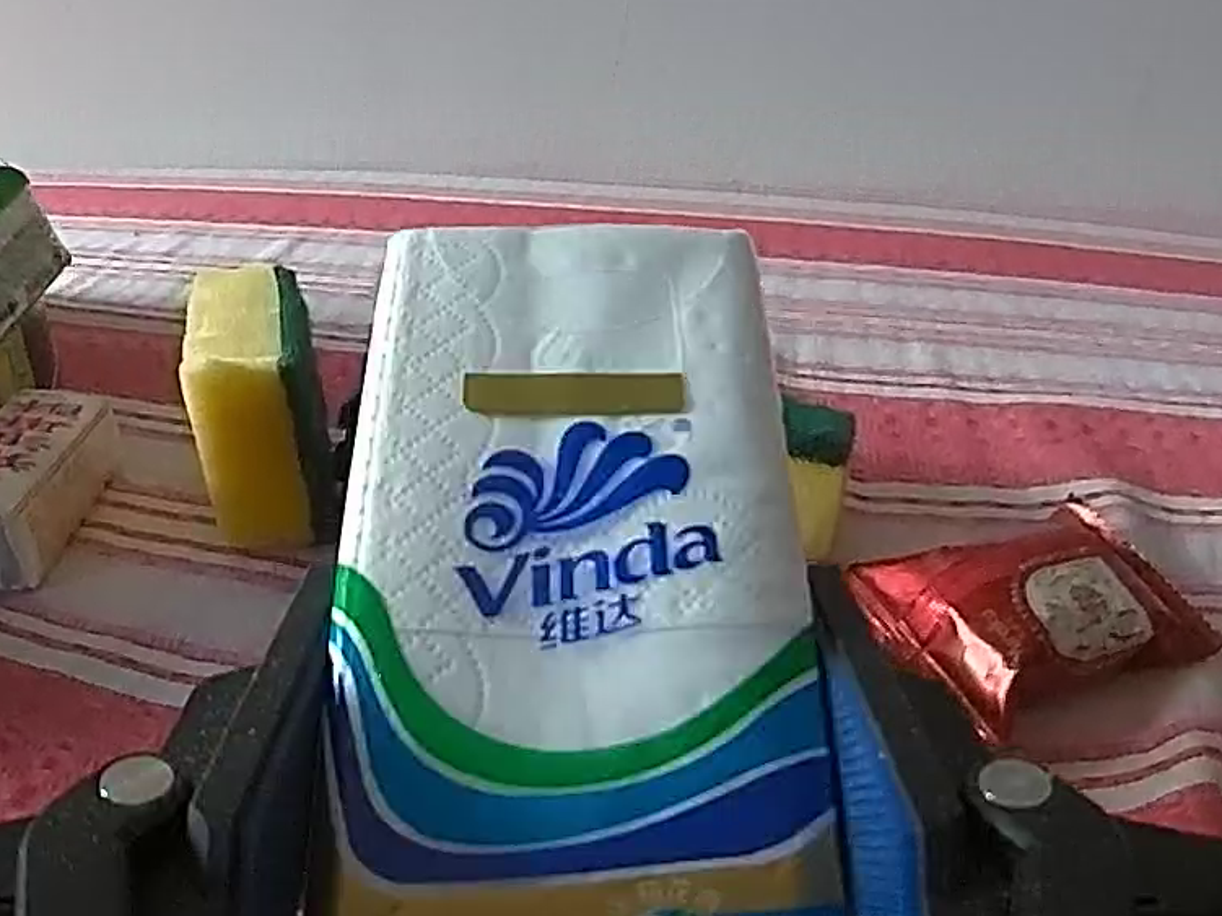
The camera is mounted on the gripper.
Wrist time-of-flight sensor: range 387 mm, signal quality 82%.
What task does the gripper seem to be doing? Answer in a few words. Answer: Grasping a pack
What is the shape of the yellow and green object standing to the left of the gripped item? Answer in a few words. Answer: A rectangular block
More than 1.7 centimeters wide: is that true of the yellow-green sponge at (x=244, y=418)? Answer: Yes
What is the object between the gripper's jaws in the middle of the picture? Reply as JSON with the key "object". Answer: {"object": "tissue pack"}
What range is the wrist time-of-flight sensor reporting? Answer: The wrist time-of-flight sensor reports a range of 387 mm.
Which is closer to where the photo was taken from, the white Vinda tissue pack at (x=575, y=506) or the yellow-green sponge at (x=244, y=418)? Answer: white Vinda tissue pack
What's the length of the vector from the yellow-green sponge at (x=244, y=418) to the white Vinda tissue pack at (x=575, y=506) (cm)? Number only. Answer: 12.1
